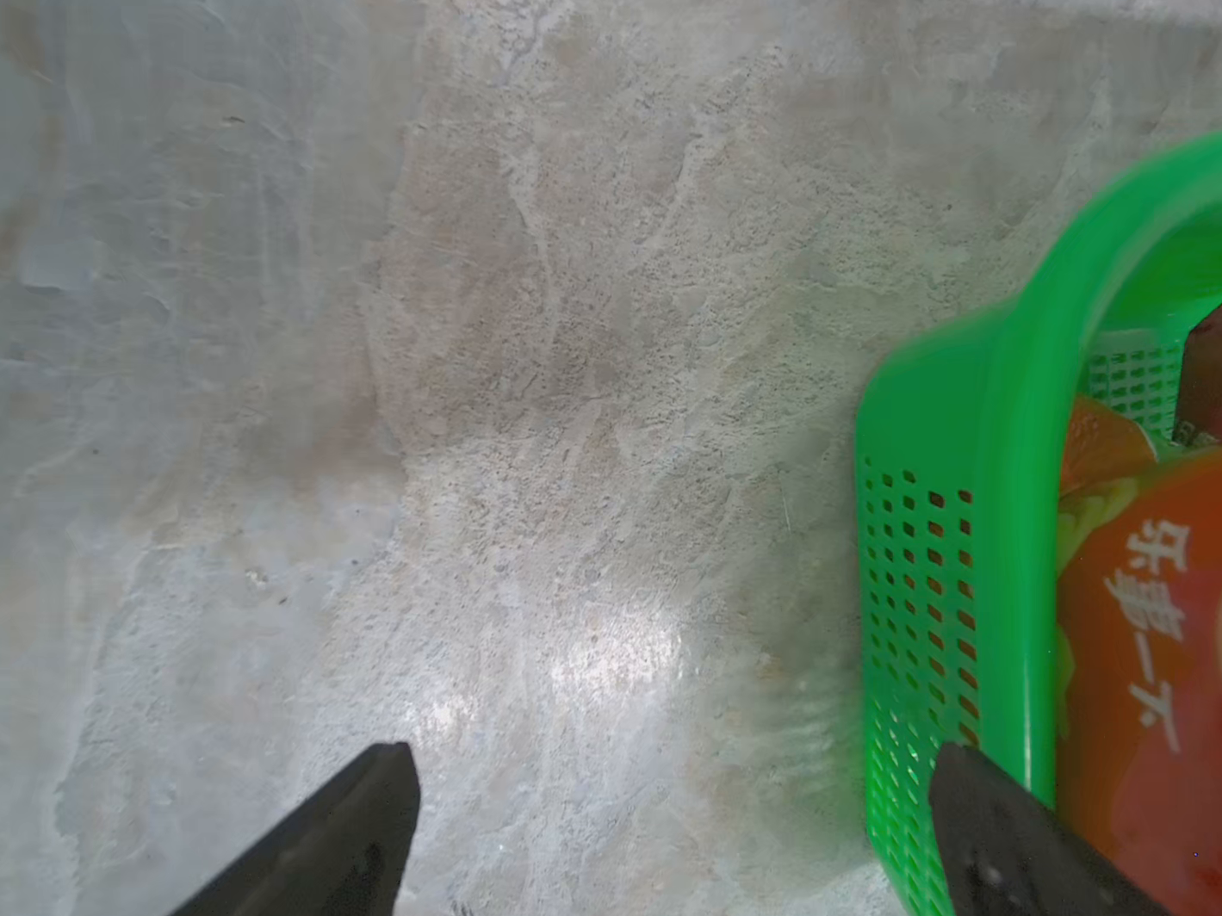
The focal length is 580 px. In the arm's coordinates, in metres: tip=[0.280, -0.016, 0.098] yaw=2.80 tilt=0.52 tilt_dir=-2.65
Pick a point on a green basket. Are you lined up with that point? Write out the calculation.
Green basket: at (1218, 209)
Where the gripper would land: (576, 588)
Gap right in the picture ≈ 0.117 m
Gap up in the picture ≈ 0.092 m
Picture right, in the arm's axes = (cos(yaw), sin(yaw)) = (cos(2.80), sin(2.80)) = (-0.942, 0.335)
Picture up, in the arm's axes = (-sin(yaw), cos(yaw)) = (-0.335, -0.942)
Move = gap right × picture right + gap up × picture up = 0.117 × (-0.942, 0.335) + 0.092 × (-0.335, -0.942) = (-0.141, -0.047) m
Target = tip + move = (0.280, -0.016) + (-0.141, -0.047) = (0.139, -0.063) m
Distance to move = √((-0.141)² + (-0.047)²) = 0.149 m
Lined up (within 0.02 m)? 0.149 ≥ 0.02, so no
